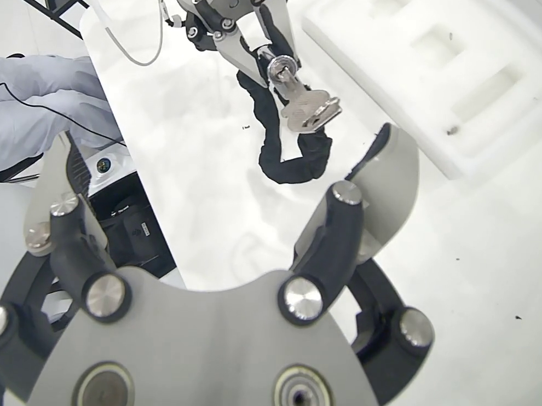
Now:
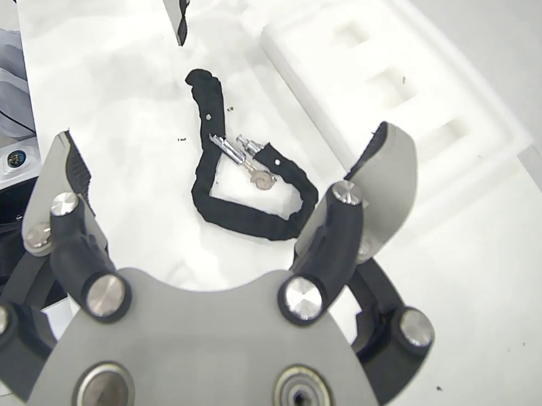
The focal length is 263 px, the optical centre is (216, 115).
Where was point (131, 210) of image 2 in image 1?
[215, 193]
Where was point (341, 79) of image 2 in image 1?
[386, 46]
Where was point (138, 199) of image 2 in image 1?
[219, 183]
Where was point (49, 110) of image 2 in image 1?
[131, 121]
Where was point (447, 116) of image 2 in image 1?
[499, 63]
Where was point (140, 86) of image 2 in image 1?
[201, 86]
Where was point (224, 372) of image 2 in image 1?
on the gripper
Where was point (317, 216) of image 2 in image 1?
on the gripper
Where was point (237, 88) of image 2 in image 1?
hidden
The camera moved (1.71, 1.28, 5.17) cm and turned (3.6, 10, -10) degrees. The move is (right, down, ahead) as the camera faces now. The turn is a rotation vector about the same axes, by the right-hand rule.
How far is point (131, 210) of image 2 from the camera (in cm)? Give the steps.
Same point in image 1: (215, 193)
Lens distortion: small
With the camera's turn undone = (215, 193) rotated by (-3.6, -10, 10) degrees = (153, 208)
Parallax in x = 153 - 131 = 22 px
Pixels from centre = 153 - 216 = -63 px
Depth = (focal length × move right - pixels from centre × move ahead) / parallax = (263 × 1.71 - (-63) × 5.17) / 22 = (449.73 - (-325.71)) / 22 = 775.44 / 22 = 35.2 cm
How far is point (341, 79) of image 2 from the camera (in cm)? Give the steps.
Same point in image 1: (386, 46)
Lens distortion: too large to triangulate
Estimated depth ≈ 33.9 cm
